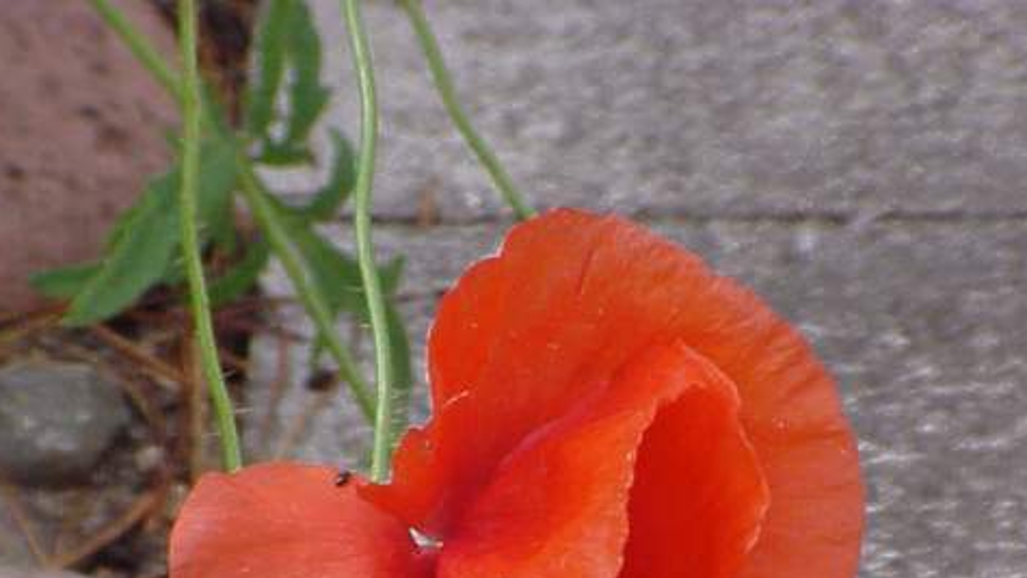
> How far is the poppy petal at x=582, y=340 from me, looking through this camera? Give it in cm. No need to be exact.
27
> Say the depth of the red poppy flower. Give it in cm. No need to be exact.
26
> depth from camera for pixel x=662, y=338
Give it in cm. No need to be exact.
27
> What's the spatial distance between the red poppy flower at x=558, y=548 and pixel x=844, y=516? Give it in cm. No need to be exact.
3
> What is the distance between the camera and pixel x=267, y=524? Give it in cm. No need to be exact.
26
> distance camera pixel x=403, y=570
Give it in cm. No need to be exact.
27
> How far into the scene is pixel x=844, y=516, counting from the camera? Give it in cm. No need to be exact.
27
